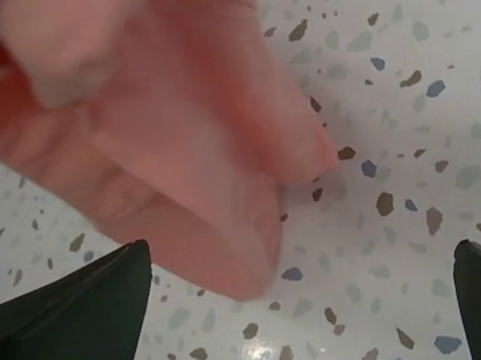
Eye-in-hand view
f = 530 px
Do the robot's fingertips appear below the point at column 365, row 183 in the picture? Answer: Yes.
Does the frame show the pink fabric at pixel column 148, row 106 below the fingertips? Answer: No.
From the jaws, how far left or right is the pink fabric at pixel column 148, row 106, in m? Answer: 0.067 meters to the left.
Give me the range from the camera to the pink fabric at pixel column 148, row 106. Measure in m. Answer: Around 0.229 meters.
